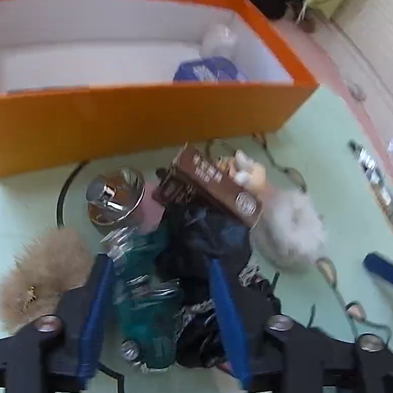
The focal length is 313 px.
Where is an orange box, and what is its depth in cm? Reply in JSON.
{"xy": [137, 119], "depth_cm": 16.8}
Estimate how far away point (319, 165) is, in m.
0.275
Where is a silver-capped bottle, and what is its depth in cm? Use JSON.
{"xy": [114, 195], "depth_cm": 16.4}
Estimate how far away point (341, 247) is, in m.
0.232
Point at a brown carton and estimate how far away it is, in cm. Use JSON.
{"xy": [214, 185], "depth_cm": 16.2}
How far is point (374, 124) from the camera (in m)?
0.825
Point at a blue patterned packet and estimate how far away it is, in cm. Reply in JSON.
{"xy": [208, 71], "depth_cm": 24.6}
